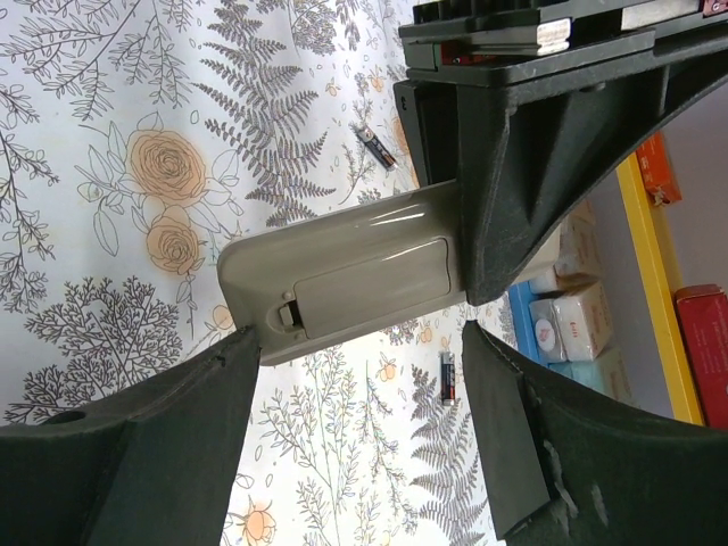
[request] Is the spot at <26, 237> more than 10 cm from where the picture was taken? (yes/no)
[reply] yes
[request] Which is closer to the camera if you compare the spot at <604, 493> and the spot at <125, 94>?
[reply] spot at <604, 493>
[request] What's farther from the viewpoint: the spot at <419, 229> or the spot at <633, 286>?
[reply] spot at <633, 286>
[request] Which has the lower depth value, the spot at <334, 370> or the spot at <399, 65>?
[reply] spot at <334, 370>
